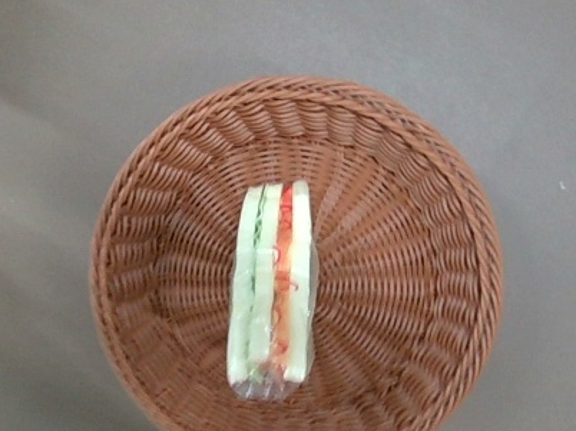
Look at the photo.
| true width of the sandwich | 54 mm |
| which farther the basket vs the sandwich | the basket |
